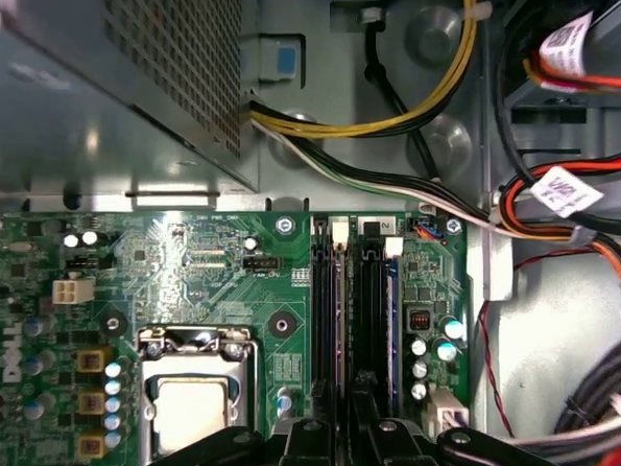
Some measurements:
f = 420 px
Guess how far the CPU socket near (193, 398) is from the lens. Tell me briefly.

17.5 cm or so.

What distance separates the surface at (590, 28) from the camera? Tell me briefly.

Approximately 11.9 cm.

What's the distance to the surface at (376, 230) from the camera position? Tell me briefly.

Close to 16.1 cm.

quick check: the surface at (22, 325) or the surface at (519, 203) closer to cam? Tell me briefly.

Closer: the surface at (519, 203)

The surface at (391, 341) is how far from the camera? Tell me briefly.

It's about 16.0 cm away.

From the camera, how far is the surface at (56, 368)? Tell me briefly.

It's about 18.3 cm away.

